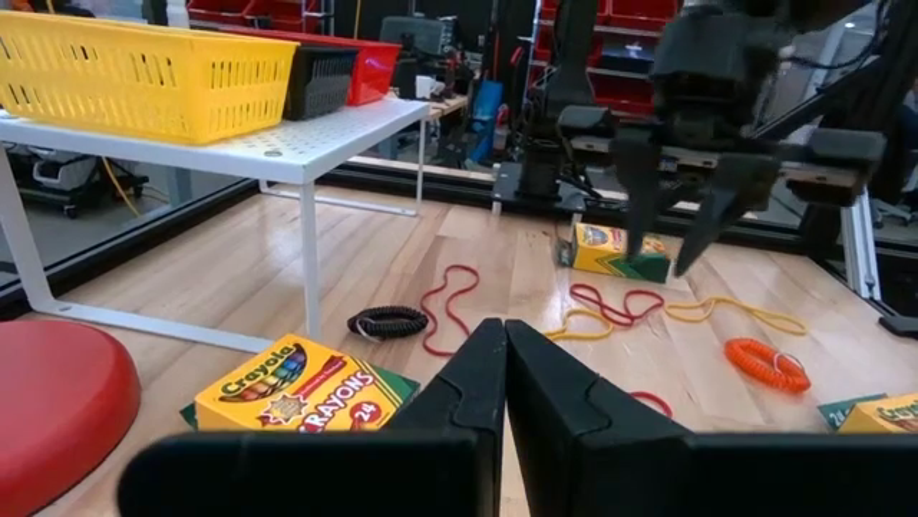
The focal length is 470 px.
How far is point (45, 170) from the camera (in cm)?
221.8
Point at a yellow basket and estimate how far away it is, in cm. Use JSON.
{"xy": [132, 79], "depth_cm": 24.9}
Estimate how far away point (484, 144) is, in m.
3.240
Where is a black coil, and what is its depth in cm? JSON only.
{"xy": [393, 322], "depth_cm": 35.3}
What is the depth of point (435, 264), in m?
0.468
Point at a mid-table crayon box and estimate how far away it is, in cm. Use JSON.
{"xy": [304, 388], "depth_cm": 25.3}
